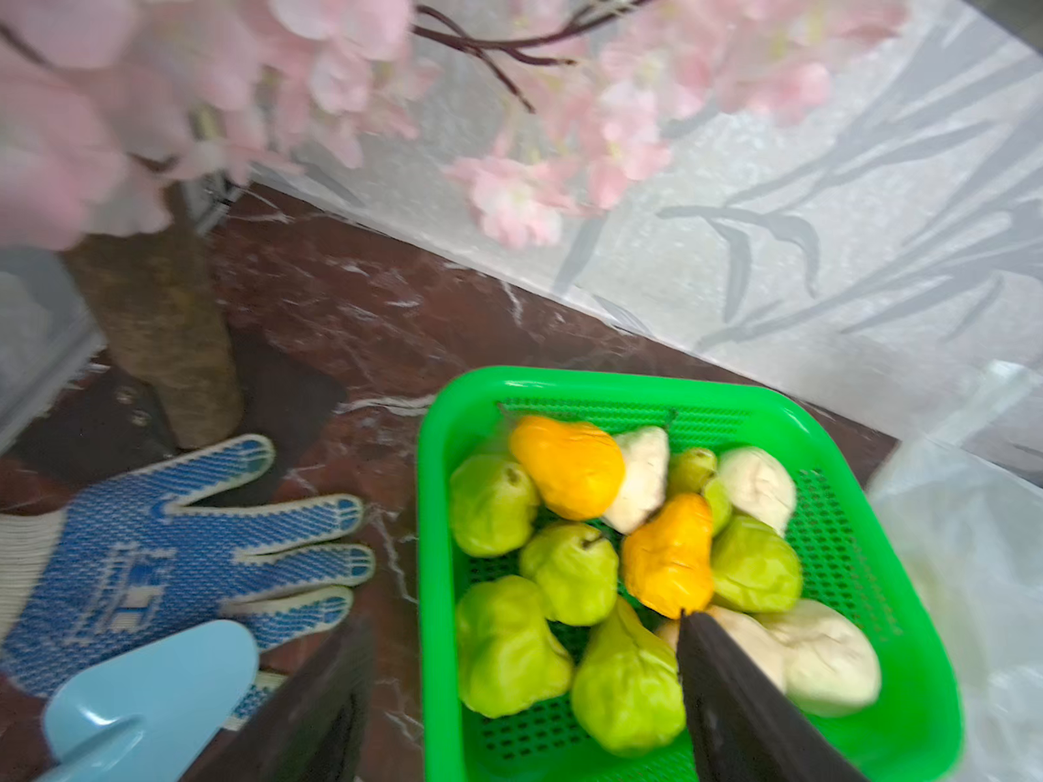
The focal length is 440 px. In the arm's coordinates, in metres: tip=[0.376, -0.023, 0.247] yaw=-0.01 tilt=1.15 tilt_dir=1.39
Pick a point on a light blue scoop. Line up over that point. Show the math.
Light blue scoop: at (152, 691)
Spot straight below the gripper: (388, 704)
Error right in the image: about -0.124 m
Error up in the image: about 0.002 m
Image right, in the arm's axes = (cos(yaw), sin(yaw)) = (cos(-0.01), sin(-0.01)) = (1.000, -0.010)
Image up, in the arm's axes = (-sin(yaw), cos(yaw)) = (0.010, 1.000)
Move = error right * image right + error up * image up = -0.124 * (1.000, -0.010) + 0.002 * (0.010, 1.000) = (-0.124, 0.003) m
New position = tip + move = (0.376, -0.023) + (-0.124, 0.003) = (0.252, -0.020) m
Distance to move = sqrt((-0.124)^2 + 0.003^2) = 0.124 m
Already lined up (within 0.02 m)? 0.124 >= 0.02, so no
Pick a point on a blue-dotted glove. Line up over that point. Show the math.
Blue-dotted glove: at (139, 562)
Spot straight below the gripper: (388, 704)
Error right in the image: about -0.159 m
Error up in the image: about 0.061 m
Image right, in the arm's axes = (cos(yaw), sin(yaw)) = (cos(-0.01), sin(-0.01)) = (1.000, -0.010)
Image up, in the arm's axes = (-sin(yaw), cos(yaw)) = (0.010, 1.000)
Move = error right * image right + error up * image up = -0.159 * (1.000, -0.010) + 0.061 * (0.010, 1.000) = (-0.158, 0.063) m
New position = tip + move = (0.376, -0.023) + (-0.158, 0.063) = (0.218, 0.040) m
Distance to move = sqrt((-0.158)^2 + 0.063^2) = 0.170 m
Already lined up (within 0.02 m)? 0.170 >= 0.02, so no
